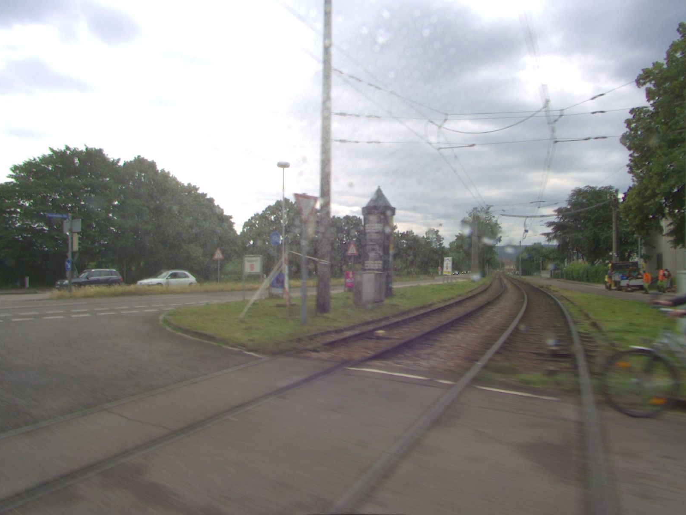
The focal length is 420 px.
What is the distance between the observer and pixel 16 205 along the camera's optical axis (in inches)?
1549

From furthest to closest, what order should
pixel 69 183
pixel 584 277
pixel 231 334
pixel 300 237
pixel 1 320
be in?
pixel 300 237 > pixel 584 277 > pixel 69 183 > pixel 1 320 > pixel 231 334

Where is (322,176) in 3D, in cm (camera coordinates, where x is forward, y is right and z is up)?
(1362, -66, 250)

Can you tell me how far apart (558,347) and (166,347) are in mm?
8246

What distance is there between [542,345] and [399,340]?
331 centimetres

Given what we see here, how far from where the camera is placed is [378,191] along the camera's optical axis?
2116cm

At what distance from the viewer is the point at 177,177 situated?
180 ft

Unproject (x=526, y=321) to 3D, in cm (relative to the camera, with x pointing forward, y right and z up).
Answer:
(1413, 625, -209)

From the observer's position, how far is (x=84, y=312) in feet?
44.2

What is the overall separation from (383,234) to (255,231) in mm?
50411

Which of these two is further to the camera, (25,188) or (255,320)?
(25,188)

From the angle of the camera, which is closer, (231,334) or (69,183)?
(231,334)

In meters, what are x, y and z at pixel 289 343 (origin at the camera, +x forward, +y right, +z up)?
(8.94, -1.14, -1.75)

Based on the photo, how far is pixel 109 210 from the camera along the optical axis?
1686 inches

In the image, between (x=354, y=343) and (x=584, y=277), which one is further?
(x=584, y=277)

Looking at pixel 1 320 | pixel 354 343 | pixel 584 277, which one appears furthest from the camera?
pixel 584 277

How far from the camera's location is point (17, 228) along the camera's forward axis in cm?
4069

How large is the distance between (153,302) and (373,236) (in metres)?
10.2

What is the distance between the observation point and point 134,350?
766 centimetres

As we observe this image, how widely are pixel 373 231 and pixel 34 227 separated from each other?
35653 millimetres

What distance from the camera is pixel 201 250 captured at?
5017 cm

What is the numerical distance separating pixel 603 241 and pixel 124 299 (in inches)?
2090

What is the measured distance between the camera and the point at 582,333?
438 inches
